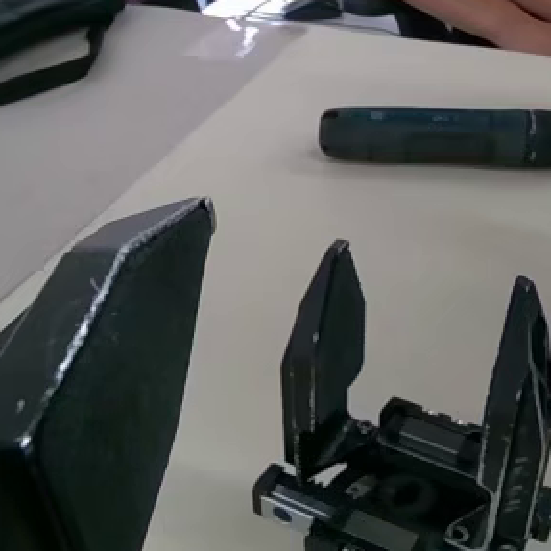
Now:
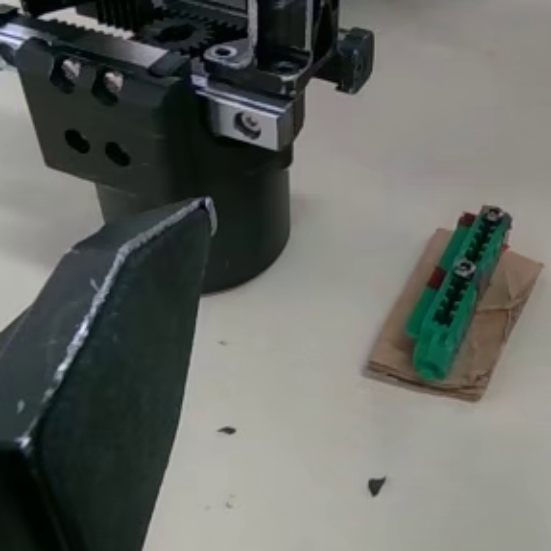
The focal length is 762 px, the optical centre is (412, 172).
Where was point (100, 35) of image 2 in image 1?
[360, 511]
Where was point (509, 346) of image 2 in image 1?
out of view
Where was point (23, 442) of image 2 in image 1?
on the gripper
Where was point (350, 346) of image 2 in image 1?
out of view
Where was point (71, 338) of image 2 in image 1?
on the gripper
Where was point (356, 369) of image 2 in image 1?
out of view
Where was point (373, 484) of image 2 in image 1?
out of view
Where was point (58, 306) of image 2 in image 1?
on the gripper
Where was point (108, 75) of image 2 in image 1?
out of view
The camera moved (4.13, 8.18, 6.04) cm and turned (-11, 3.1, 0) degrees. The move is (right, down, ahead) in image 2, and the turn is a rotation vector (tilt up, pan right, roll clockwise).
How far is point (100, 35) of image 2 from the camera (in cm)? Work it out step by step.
Same point in image 1: (360, 511)
Lens distortion: small
Without the rotation = (360, 511) rotated by (11, -3.1, 0) degrees = (323, 349)
Parallax in y = 349 - 35 = 314 px
Pixels from centre = 349 - 172 = 177 px
Depth = (focal length * move down - pixels from centre * move ahead) / parallax = (762 * 8.18 - 177 * 6.04) / 314 = (6233.16 - 1069.08) / 314 = 5164.08 / 314 = 16.4 cm
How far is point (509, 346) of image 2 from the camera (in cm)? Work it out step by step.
Same point in image 1: out of view, so can't triangulate
Estimated depth ≈ 18.5 cm
